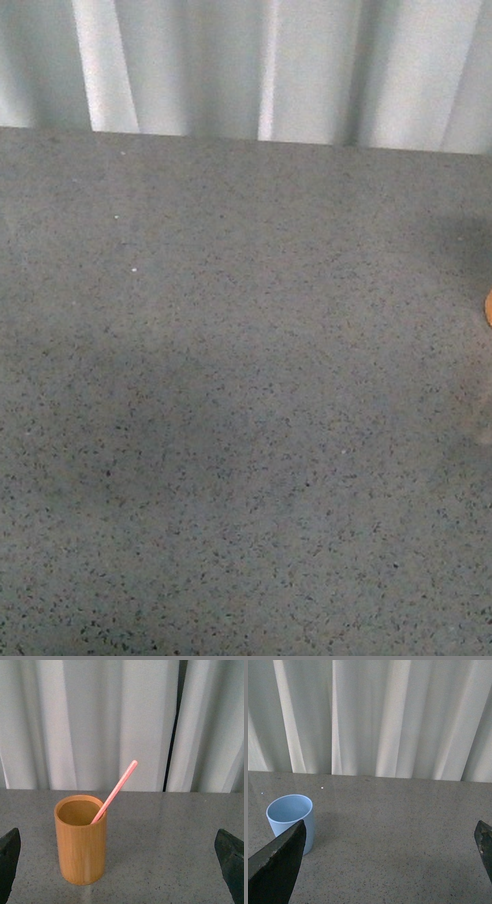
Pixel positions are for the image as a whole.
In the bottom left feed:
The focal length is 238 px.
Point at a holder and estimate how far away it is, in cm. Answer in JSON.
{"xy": [80, 840], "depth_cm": 33.6}
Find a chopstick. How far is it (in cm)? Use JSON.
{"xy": [115, 791], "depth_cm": 33.5}
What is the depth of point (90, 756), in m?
0.61
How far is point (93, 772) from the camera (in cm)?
64.1
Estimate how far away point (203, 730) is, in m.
0.58
